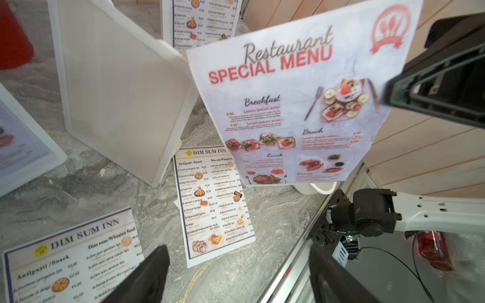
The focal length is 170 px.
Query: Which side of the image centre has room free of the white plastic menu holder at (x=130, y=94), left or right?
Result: right
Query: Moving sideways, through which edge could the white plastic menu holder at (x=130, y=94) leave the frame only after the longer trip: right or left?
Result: right
